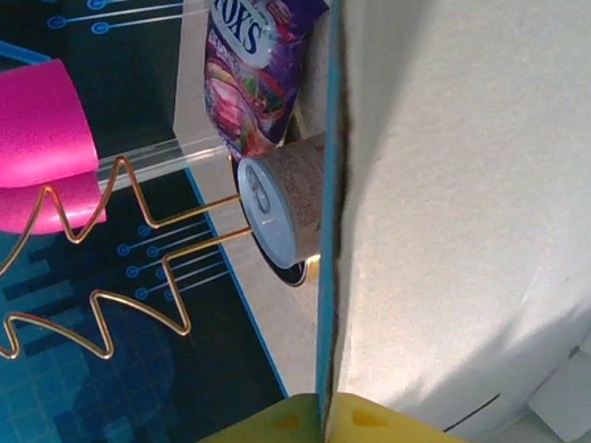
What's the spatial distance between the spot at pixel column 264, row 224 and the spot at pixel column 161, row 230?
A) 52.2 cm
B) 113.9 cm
A
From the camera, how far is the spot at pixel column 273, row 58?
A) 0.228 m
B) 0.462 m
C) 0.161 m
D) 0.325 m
D
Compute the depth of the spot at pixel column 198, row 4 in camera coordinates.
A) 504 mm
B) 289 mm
A
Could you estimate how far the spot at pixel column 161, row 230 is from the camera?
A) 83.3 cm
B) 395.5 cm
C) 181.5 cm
A
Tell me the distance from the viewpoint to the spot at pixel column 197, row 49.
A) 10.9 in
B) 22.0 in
B
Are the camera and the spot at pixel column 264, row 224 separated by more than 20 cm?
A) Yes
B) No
A
